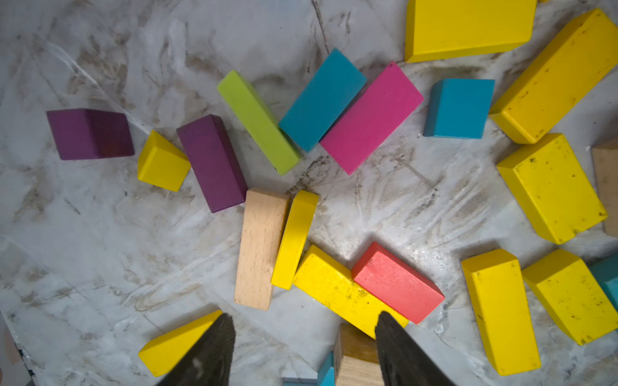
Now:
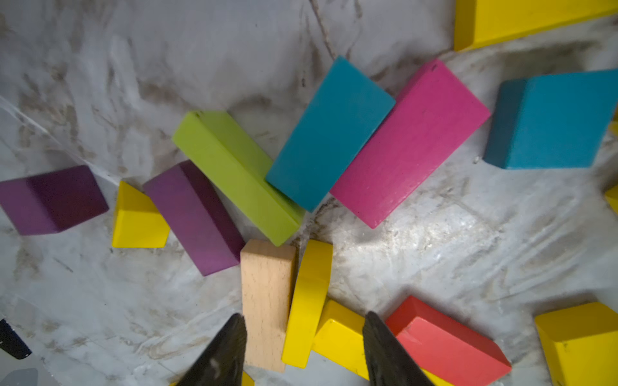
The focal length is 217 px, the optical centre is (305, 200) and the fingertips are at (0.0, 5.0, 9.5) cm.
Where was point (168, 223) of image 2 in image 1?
[190, 162]
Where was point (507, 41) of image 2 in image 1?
[435, 60]
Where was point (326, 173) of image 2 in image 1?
[320, 124]
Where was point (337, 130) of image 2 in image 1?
[330, 95]
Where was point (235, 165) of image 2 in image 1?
[260, 110]
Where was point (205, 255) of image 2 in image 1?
[217, 193]
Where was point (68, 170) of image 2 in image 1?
[111, 113]
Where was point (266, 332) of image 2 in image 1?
[258, 267]
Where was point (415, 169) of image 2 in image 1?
[379, 131]
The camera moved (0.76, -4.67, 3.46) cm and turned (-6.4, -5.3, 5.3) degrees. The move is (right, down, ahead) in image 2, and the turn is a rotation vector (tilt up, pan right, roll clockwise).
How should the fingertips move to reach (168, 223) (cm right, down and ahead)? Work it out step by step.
Match in image 1: (190, 162)
Lens distortion: small
With the camera's turn undone = (190, 162) rotated by (6.4, 5.3, -5.3) degrees = (208, 148)
Shift in y = 148 - 223 = -75 px
Pixels from centre = 148 - 200 = -52 px
Depth = (focal length * move down - pixels from centre * move ahead) / shift = (217 * (-4.67) - (-52) * 3.46) / (-75) = (-1013.39 - (-179.92)) / (-75) = -833.47 / (-75) = 11.1 cm
Right of the camera = (x - centre x) * depth / focal length = (168 - 305) * 11.1 / 217 = -7.0 cm
Down from the camera = (y - centre y) * depth / focal length = (223 - 200) * 11.1 / 217 = 1.2 cm
From the fingertips = (right, down, depth) - fingertips = (-7.0, 1.2, 11.1) - (0.0, 5.0, 9.5) = (-7.0, -3.8, 1.6) cm
Between the fingers? no
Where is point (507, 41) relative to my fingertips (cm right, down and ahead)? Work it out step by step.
Match in image 1: (435, 60)
Lens distortion: small
With the camera's turn undone = (435, 60) rotated by (6.4, 5.3, -5.3) degrees = (461, -3)
Shift in x = 461 - 507 = -46 px
Pixels from centre = 461 - 305 = 156 px
Depth = (focal length * move right - pixels from centre * move ahead) / shift = (217 * 0.76 - 156 * 3.46) / (-46) = (164.92 - 539.76) / (-46) = -374.84 / (-46) = 8.1 cm
Right of the camera: about 7.6 cm
Down from the camera: about -5.6 cm
From the fingertips = (right, down, depth) - fingertips = (7.6, -5.6, 8.1) - (0.0, 5.0, 9.5) = (7.6, -10.6, -1.4) cm
Between the fingers? no
